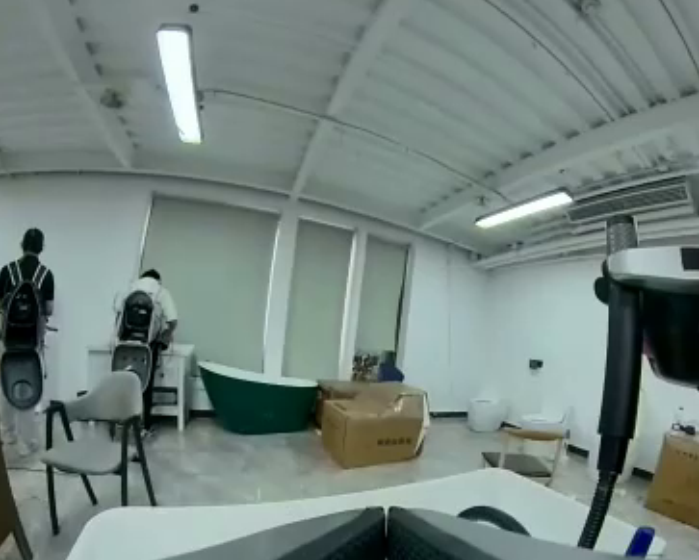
Please tell me the depth of the surface at [501, 178] as seen from the camera. [m] -> approximately 2.68 m
Identify the one closer to the camera: the surface at [420, 395] or the surface at [299, 328]. -> the surface at [420, 395]
Depth of the surface at [332, 441] from the viewer, in m? -> approximately 2.28 m
distance from camera to the surface at [555, 395], in m? -> approximately 3.01 m
Could you estimate how far the surface at [322, 322] is from the camera, in m? -> approximately 3.73 m
